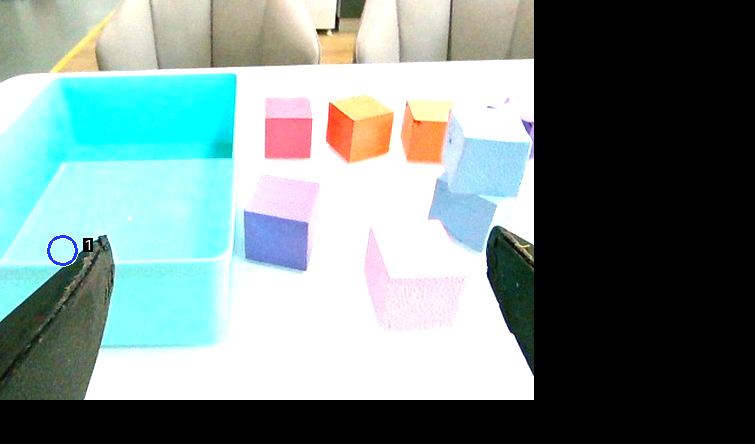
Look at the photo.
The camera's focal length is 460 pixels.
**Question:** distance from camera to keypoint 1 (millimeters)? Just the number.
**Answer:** 450

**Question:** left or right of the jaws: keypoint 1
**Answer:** left

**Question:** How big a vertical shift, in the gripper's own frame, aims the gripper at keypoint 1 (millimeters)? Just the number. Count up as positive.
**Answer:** -253

